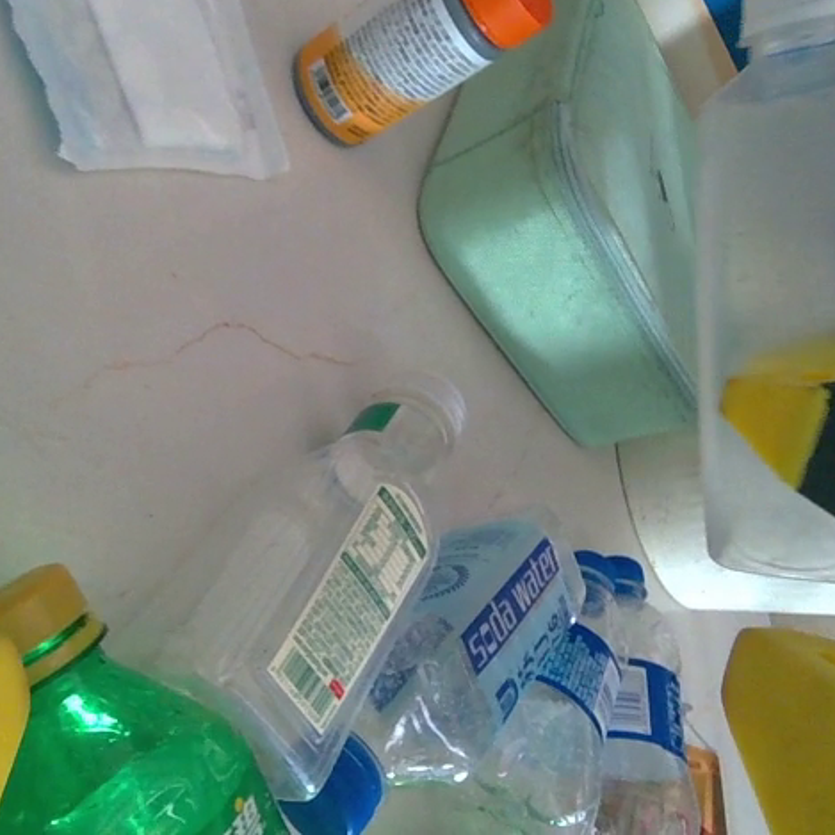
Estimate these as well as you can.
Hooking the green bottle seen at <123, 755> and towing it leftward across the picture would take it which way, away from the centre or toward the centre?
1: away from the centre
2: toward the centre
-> 1
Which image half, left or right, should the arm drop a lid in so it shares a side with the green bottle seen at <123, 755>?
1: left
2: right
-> 1
